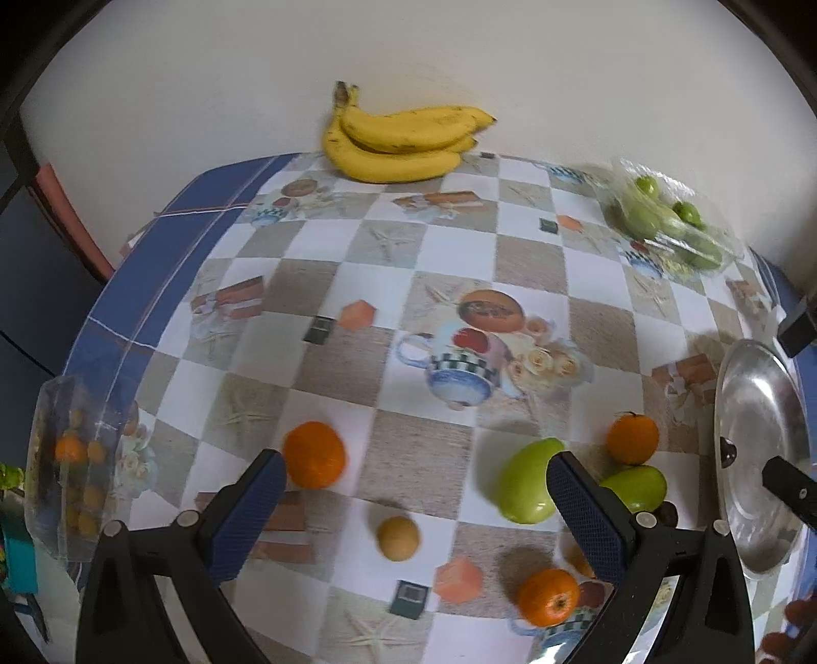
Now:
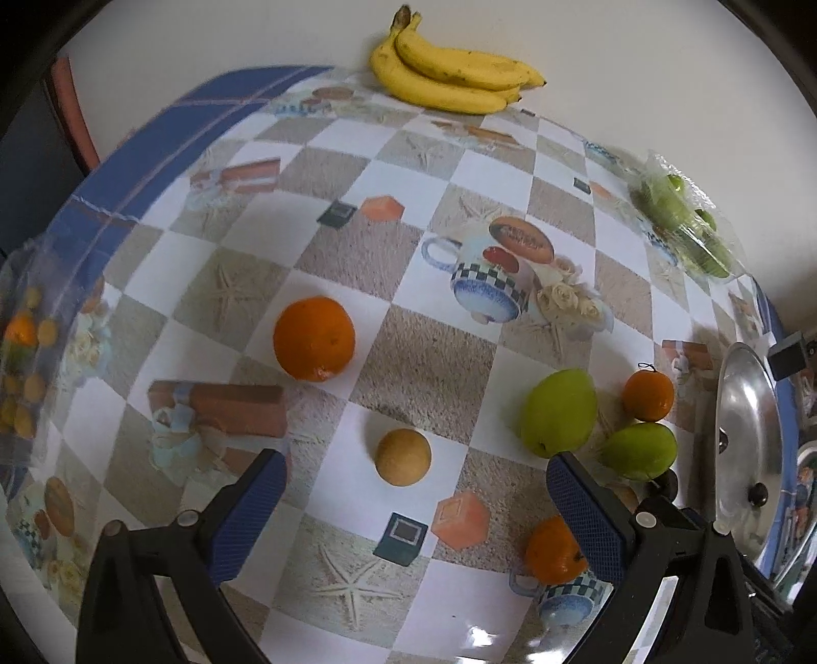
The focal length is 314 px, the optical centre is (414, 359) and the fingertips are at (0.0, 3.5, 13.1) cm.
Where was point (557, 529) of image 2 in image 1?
[547, 577]
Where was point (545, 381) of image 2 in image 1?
[523, 451]
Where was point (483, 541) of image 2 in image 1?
[480, 595]
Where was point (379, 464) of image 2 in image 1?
[381, 545]
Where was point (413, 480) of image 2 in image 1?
[408, 555]
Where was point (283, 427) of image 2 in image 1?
[304, 522]
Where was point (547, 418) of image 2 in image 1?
[527, 485]
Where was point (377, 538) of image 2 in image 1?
[389, 600]
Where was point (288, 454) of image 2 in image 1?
[311, 543]
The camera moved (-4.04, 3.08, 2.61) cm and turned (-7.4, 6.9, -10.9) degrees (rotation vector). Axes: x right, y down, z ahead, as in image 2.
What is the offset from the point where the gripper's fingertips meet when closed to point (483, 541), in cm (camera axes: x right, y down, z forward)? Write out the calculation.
In image 1: (480, 595)
Lens distortion: large, but it has little effect on this depth
Without the rotation = (480, 595) rotated by (7.4, -6.9, 10.9) degrees = (400, 539)
Shift in x = 400 - 483 = -83 px
Pixels from centre = 400 - 414 = -14 px
Depth = (focal length * move right - pixels from centre * move ahead) / shift = (314 * (-4.04) - (-14) * 2.61) / (-83) = (-1268.56 - (-36.54)) / (-83) = -1232.02 / (-83) = 14.8 cm
Right of the camera ~ 3.8 cm
Down from the camera ~ 9.9 cm
From the fingertips = (right, down, depth) - fingertips = (3.8, 9.9, 14.8) - (0.0, 3.5, 13.1) = (3.8, 6.4, 1.7) cm
Is that point where the fingertips would close? no
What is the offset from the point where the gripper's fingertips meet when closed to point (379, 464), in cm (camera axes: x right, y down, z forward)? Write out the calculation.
In image 1: (381, 545)
Lens distortion: too large to triangulate
Depth ~ 13.2 cm
Right of the camera ~ -1.5 cm
Down from the camera ~ 4.6 cm
From the fingertips = (right, down, depth) - fingertips = (-1.5, 4.6, 13.2) - (0.0, 3.5, 13.1) = (-1.5, 1.1, 0.1) cm
Is that point where the fingertips would close? maybe
